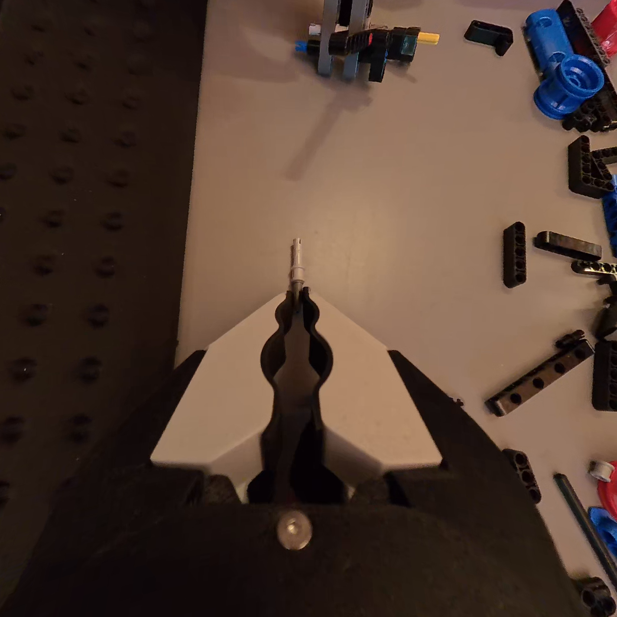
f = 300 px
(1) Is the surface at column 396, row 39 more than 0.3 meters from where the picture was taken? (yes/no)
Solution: no
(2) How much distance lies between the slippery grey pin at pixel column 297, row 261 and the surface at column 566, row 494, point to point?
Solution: about 0.176 meters
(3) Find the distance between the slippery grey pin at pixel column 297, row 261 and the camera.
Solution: about 0.156 meters
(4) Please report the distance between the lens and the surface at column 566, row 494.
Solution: about 0.147 meters
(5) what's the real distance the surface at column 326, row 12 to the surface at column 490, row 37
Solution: about 0.134 meters
